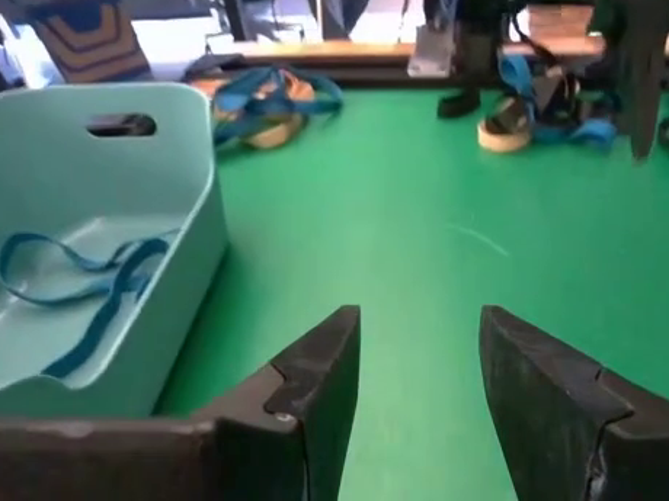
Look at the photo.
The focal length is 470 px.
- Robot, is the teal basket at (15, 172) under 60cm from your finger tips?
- yes
